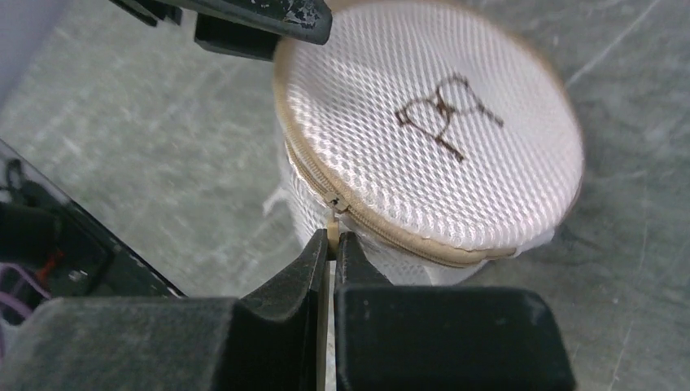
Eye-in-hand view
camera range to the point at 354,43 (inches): 7
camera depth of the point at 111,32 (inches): 19
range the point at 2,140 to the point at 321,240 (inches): 25
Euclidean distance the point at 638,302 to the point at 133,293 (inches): 17
